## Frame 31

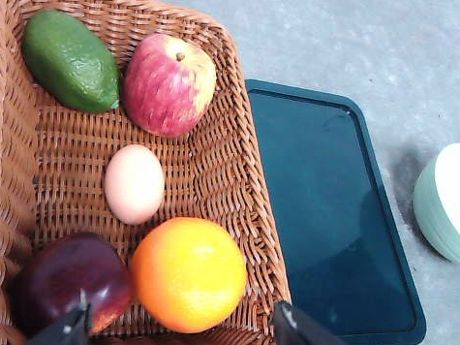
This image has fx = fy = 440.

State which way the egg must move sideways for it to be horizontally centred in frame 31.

right

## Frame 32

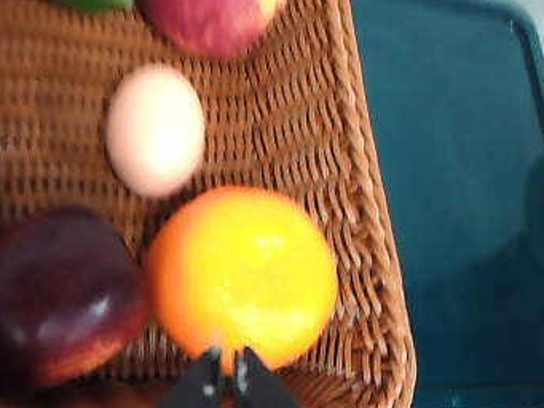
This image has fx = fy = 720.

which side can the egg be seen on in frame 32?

left

